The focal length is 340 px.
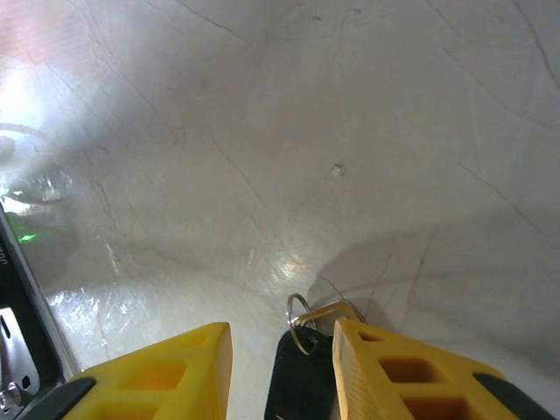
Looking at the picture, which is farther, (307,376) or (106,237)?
(106,237)

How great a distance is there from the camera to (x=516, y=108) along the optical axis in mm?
78

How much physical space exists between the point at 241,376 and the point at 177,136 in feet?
0.30

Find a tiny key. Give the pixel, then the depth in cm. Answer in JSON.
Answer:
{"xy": [297, 376], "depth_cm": 10.7}

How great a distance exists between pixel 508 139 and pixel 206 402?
0.288 ft

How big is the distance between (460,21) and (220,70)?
0.242 feet

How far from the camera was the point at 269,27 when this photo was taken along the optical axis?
108mm

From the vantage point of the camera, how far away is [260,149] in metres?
0.11

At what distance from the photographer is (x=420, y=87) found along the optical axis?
3.46 inches

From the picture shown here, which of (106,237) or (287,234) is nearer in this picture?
(287,234)

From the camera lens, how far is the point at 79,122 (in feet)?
0.54

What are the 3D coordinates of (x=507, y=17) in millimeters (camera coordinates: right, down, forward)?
(53, -44, 78)

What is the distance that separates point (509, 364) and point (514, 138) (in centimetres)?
5.4

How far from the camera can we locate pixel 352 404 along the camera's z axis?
0.07 metres

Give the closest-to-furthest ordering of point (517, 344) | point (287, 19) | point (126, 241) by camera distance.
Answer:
point (517, 344)
point (287, 19)
point (126, 241)

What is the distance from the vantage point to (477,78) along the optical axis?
81 millimetres

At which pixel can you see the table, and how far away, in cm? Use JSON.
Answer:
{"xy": [350, 132], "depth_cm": 9.8}

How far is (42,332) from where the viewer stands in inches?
7.80

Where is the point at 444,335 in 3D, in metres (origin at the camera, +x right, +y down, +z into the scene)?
(0.044, 0.033, 0.089)
